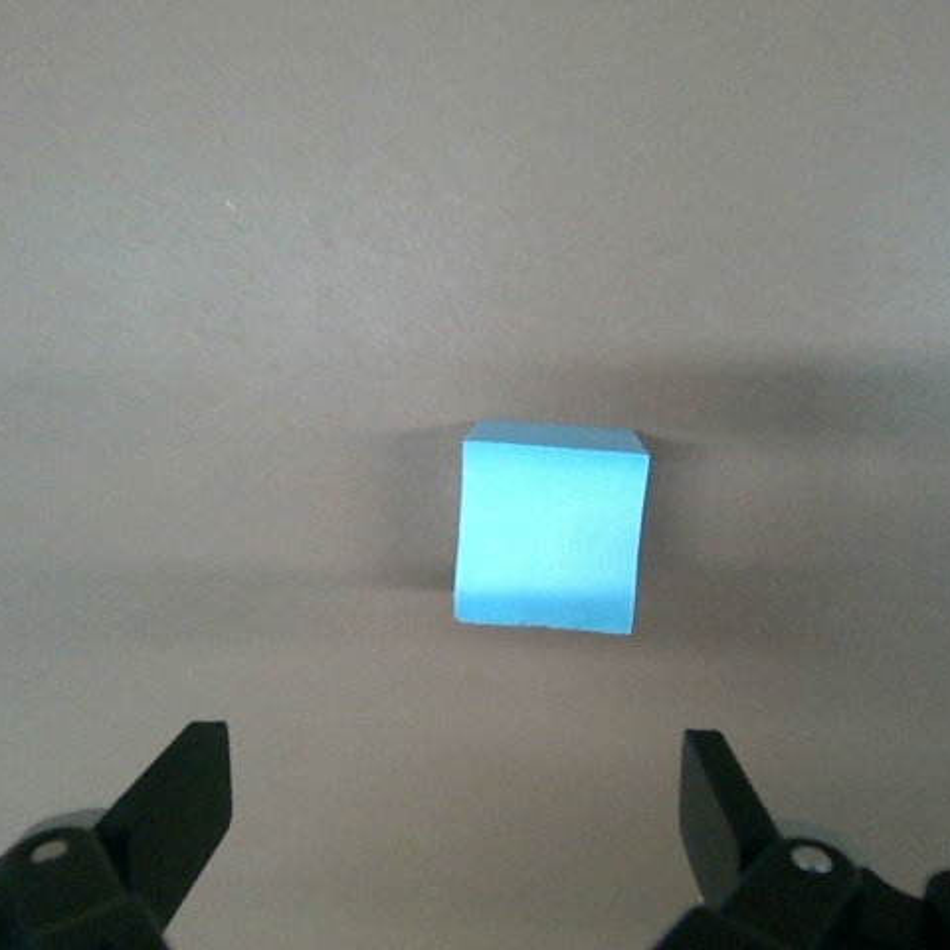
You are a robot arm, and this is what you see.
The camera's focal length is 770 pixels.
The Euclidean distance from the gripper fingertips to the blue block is 103 mm.
